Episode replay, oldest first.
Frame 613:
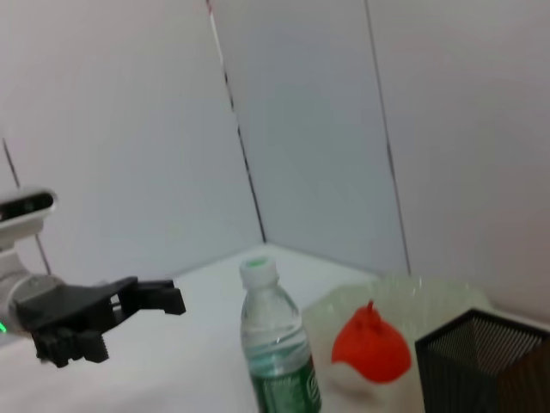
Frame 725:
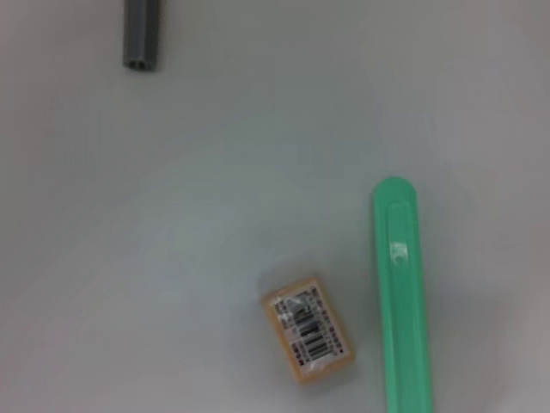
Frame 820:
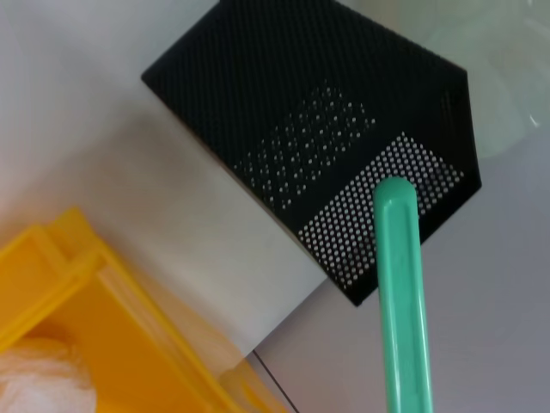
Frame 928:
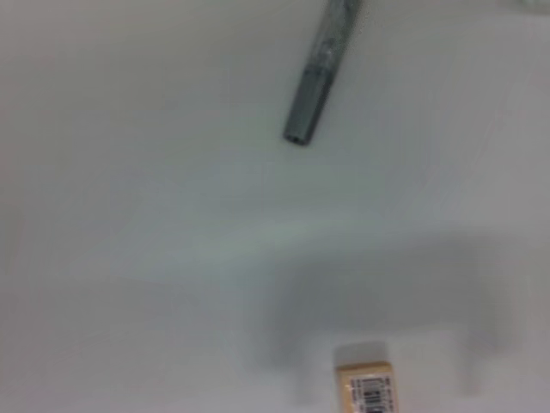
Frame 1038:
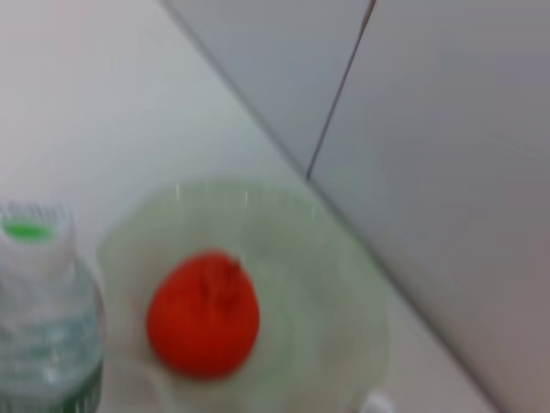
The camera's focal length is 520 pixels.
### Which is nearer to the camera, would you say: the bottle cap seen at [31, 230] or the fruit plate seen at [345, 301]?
the bottle cap

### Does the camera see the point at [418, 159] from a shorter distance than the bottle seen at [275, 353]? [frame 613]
no

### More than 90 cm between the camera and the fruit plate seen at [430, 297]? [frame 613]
no

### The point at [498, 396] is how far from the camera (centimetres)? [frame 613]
34.9 cm

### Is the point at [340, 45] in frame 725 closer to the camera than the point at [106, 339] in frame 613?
yes

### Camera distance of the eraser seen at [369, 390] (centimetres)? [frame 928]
20.6 cm

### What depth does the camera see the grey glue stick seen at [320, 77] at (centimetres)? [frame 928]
22.7 cm

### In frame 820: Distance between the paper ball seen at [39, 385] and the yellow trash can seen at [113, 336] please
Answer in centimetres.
5.3 cm

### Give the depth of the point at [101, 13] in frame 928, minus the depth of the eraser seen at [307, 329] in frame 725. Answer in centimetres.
6.1 cm

